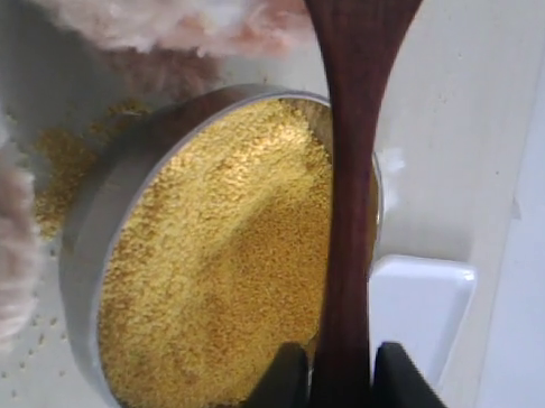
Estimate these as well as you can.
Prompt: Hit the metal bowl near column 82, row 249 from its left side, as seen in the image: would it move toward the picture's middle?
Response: Yes.

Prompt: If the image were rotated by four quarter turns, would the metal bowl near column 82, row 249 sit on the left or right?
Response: Left.

